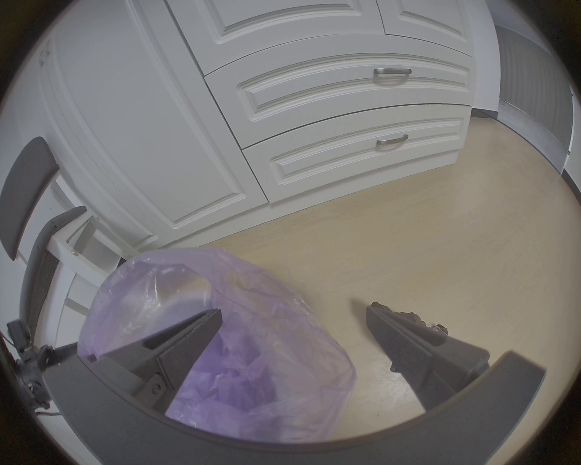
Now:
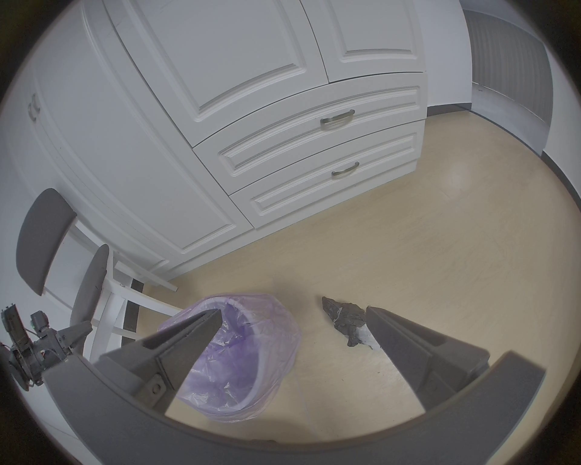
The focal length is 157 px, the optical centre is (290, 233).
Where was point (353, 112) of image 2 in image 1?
[409, 71]
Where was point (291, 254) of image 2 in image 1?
[315, 241]
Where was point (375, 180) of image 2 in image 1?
[417, 164]
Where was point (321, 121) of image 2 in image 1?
[375, 71]
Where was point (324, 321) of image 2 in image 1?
[359, 335]
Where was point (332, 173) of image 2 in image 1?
[377, 142]
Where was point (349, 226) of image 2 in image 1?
[390, 212]
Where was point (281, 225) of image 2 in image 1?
[303, 204]
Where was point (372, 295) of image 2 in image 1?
[424, 302]
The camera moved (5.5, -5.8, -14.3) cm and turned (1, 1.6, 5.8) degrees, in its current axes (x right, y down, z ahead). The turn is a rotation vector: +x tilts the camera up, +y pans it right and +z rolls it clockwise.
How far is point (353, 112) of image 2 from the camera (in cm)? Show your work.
In image 1: (409, 71)
Lens distortion: too large to triangulate
Depth by eye: about 35.9 cm
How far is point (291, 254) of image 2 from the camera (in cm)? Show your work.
In image 1: (315, 241)
Lens distortion: small
Without the rotation = (315, 241) rotated by (-1, -1.6, -5.8) degrees = (311, 241)
Disparity in x = 311 - 291 = 20 px
Pixels from centre = 311 - 290 = 21 px
Depth = (focal length * move right - pixels from centre * move ahead) / disparity = (157 * 5.5 - 21 * (-14.3)) / 20 = (863.5 - (-300.3)) / 20 = 1163.8 / 20 = 58.2 cm
